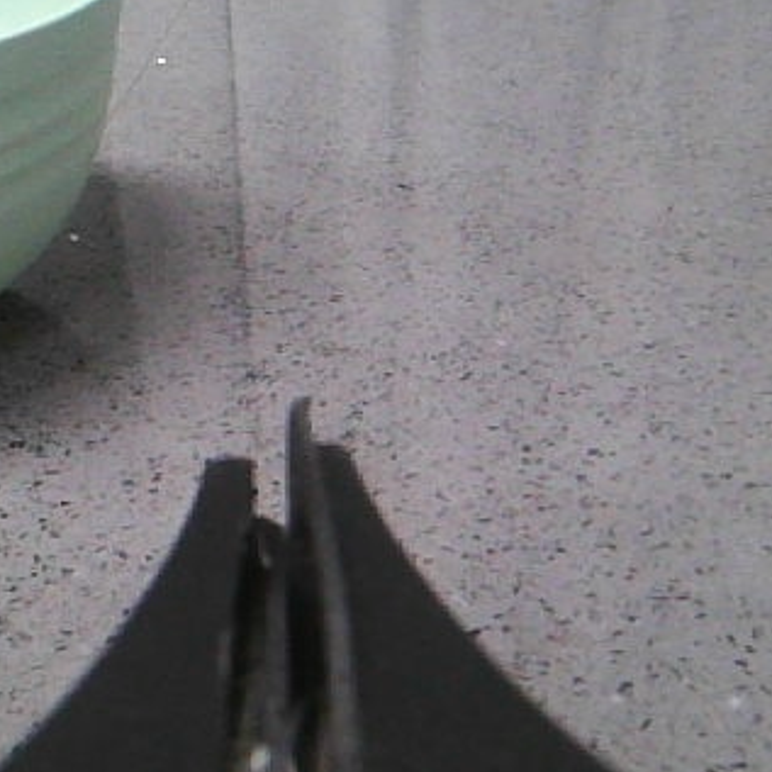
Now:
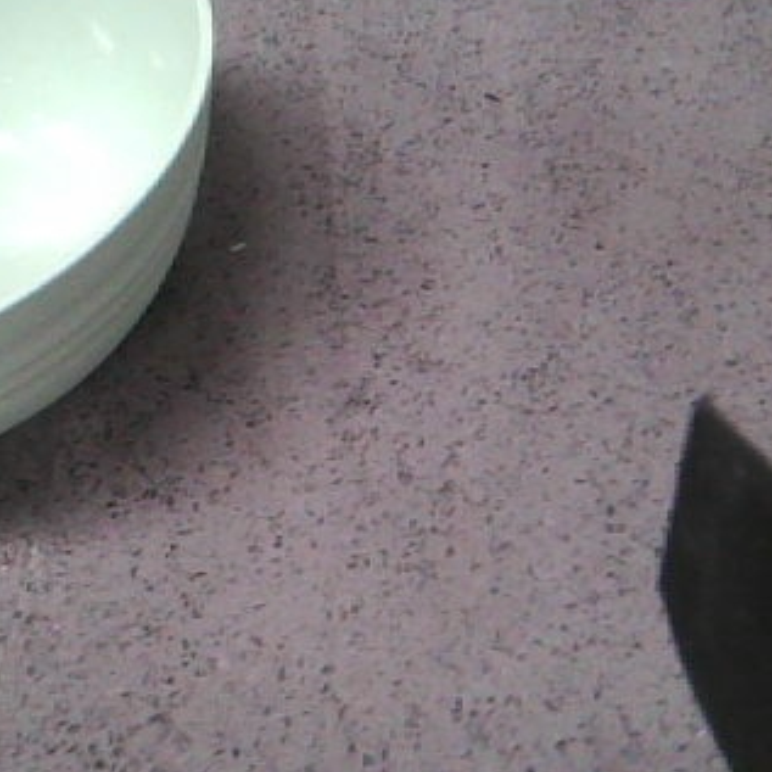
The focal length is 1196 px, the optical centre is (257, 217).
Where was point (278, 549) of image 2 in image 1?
[157, 482]
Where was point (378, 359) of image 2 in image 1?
[281, 347]
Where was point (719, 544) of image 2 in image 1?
on the gripper
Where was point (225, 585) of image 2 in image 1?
[91, 511]
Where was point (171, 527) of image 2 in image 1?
[37, 468]
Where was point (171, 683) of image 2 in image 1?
[14, 590]
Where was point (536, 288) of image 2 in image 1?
[448, 300]
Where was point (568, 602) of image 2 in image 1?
[482, 517]
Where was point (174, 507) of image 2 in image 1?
[42, 454]
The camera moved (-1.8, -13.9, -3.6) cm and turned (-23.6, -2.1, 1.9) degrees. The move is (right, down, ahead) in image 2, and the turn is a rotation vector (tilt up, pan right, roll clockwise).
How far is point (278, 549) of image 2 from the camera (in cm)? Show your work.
In image 1: (157, 482)
Lens distortion: small
Without the rotation = (157, 482) rotated by (23.6, 2.1, -1.9) degrees = (203, -15)
Disparity in y = -15 - 549 = -564 px
Pixels from centre = -15 - 217 = -232 px
Depth = (focal length * move down - pixels from centre * move ahead) / disparity = (1196 * (-13.9) - (-232) * (-3.6)) / (-564) = (-16624.4 - 835.2) / (-564) = -17459.6 / (-564) = 31.0 cm
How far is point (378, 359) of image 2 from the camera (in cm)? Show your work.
In image 1: (281, 347)
Lens distortion: small
Without the rotation = (281, 347) rotated by (23.6, 2.1, -1.9) degrees = (323, -160)
Disparity in y = -160 - 359 = -519 px
Pixels from centre = -160 - 217 = -377 px
Depth = (focal length * move down - pixels from centre * move ahead) / disparity = (1196 * (-13.9) - (-377) * (-3.6)) / (-519) = (-16624.4 - 1357.2) / (-519) = -17981.6 / (-519) = 34.6 cm
